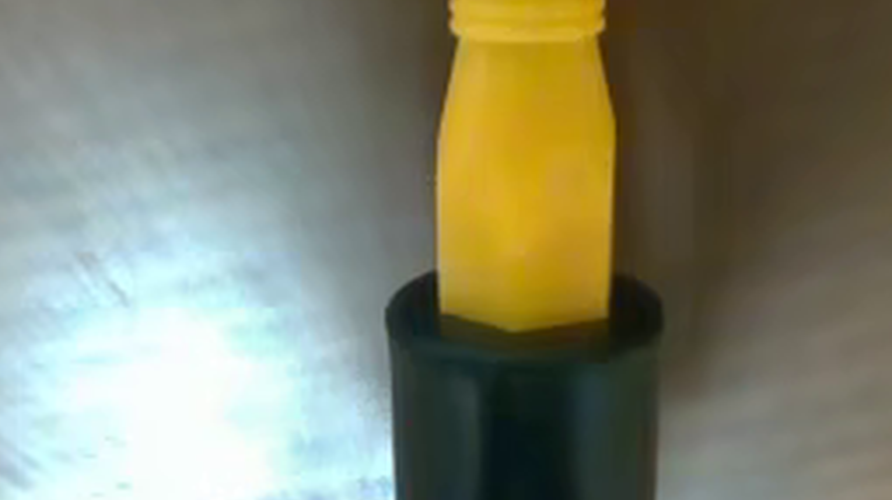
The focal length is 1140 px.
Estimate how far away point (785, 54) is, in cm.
9.9
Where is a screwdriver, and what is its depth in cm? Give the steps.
Pixel: (529, 131)
Opposite edges: (452, 12), (603, 12)
Span in the image = 603 - 452 = 151 px
True span: about 1.1 cm
Distance = focal length * true span / span in the image = 1140 * 1.1 / 151 = 8.3 cm
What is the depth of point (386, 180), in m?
0.103
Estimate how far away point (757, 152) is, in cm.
10.2
